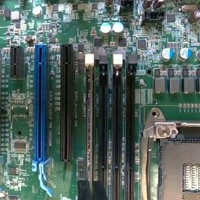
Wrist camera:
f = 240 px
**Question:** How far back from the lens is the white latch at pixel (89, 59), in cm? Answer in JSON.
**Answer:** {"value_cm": 17.6}

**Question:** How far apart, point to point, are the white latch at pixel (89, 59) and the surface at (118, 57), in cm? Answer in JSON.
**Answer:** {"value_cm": 2.1}

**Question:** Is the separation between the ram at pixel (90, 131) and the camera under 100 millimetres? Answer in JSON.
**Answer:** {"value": false}

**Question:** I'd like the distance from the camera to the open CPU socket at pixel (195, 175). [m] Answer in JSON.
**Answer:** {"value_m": 0.191}

